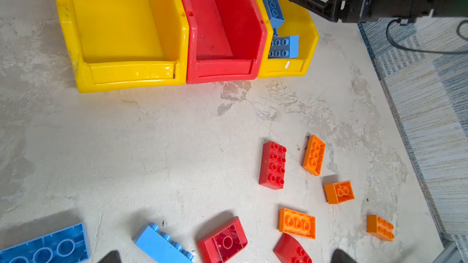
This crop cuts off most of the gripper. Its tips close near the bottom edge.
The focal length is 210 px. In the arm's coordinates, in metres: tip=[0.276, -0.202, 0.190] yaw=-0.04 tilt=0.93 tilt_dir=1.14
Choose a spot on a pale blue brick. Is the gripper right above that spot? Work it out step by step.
Pale blue brick: pixel (164, 253)
Spot straight below the gripper: (162, 240)
Gap right in the image ≈ 0.002 m
Gap up in the image ≈ -0.012 m
Image right, in the arm's axes = (cos(yaw), sin(yaw)) = (cos(-0.04), sin(-0.04)) = (0.999, -0.040)
Image up, in the arm's axes = (-sin(yaw), cos(yaw)) = (0.040, 0.999)
Move = gap right × image right + gap up × image up = 0.002 × (0.999, -0.040) + (-0.012) × (0.040, 0.999) = (0.002, -0.012) m
Goal = tip + move = (0.276, -0.202) + (0.002, -0.012) = (0.278, -0.214) m
Length of the move = √(0.002² + (-0.012)²) = 0.012 m
Lined up (within 0.02 m)? 0.012 < 0.02, so yes
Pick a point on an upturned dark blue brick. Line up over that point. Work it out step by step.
Upturned dark blue brick: pixel (37, 256)
Spot straight below the gripper: (162, 240)
Gap right in the image ≈ -0.100 m
Gap up in the image ≈ -0.011 m
Image right, in the arm's axes = (cos(yaw), sin(yaw)) = (cos(-0.04), sin(-0.04)) = (0.999, -0.040)
Image up, in the arm's axes = (-sin(yaw), cos(yaw)) = (0.040, 0.999)
Move = gap right × image right + gap up × image up = -0.100 × (0.999, -0.040) + (-0.011) × (0.040, 0.999) = (-0.100, -0.007) m
Goal = tip + move = (0.276, -0.202) + (-0.100, -0.007) = (0.176, -0.209) m
Length of the move = √((-0.100)² + (-0.007)²) = 0.100 m
Lined up to begin with (within 0.02 m)? 0.100 ≥ 0.02, so no
